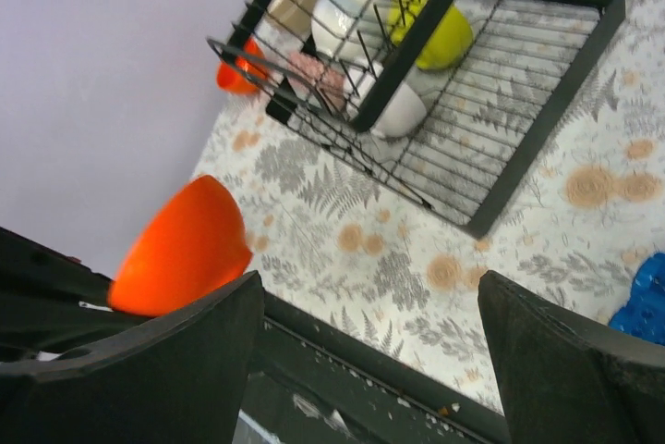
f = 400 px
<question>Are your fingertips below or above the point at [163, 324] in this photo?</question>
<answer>Above.</answer>
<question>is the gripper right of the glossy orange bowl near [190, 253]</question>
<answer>Yes.</answer>
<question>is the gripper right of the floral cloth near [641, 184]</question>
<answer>No.</answer>
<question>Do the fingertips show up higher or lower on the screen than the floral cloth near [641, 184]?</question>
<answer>Lower.</answer>
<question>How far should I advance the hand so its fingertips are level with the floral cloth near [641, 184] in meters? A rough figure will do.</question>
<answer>Around 0.18 m.</answer>
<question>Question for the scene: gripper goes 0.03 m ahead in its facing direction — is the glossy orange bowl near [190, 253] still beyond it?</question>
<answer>Yes.</answer>
